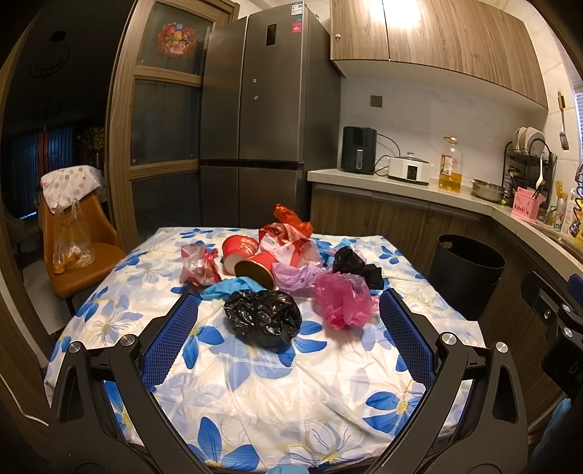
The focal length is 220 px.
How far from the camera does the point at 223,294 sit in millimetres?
348

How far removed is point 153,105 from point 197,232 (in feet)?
3.120

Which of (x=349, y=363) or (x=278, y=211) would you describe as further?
(x=278, y=211)

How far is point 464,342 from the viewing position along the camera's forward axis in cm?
24.7

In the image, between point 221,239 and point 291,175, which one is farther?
point 291,175

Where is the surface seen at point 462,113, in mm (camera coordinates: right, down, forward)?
(1223, -834, 1034)

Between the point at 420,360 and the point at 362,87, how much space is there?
1752 millimetres

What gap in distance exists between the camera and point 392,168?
1.185 m

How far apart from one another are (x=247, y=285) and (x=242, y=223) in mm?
955

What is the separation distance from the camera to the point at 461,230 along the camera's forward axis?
0.847 metres

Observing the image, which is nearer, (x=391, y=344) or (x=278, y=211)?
(x=391, y=344)

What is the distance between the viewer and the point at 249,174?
1155 millimetres

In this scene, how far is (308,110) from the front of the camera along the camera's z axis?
98.9 centimetres

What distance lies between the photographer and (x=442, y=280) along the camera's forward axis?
0.445 m

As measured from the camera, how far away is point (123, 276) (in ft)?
1.204

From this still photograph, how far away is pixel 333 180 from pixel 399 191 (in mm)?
333

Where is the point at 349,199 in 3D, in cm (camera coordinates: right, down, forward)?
(30.2, -16.4, 108.5)

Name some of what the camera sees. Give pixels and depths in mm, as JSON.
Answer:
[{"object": "grey fridge", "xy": [255, 109], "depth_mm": 1022}, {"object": "orange chair", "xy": [108, 257], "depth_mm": 787}, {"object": "crumpled black bag", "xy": [263, 316], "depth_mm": 272}, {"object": "pink bag", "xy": [343, 300], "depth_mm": 292}, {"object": "flowered tablecloth", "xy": [255, 383], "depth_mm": 215}]
